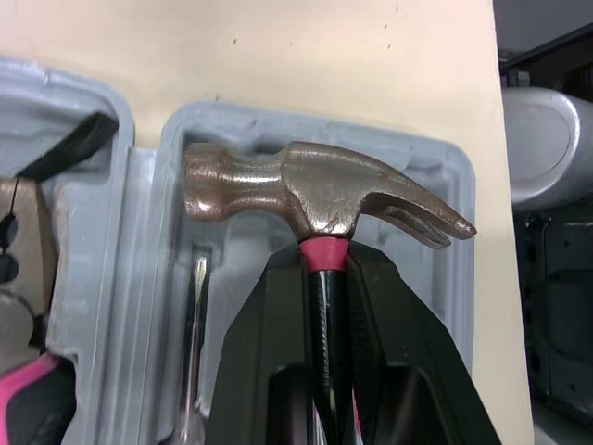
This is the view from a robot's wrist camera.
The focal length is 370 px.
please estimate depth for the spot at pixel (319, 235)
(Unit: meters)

0.090m.

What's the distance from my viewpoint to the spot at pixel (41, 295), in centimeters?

11.0cm.

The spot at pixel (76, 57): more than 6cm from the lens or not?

Yes.

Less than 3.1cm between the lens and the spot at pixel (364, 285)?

No.

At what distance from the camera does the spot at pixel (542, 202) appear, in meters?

0.273m.

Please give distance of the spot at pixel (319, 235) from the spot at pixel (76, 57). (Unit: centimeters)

11.9cm.

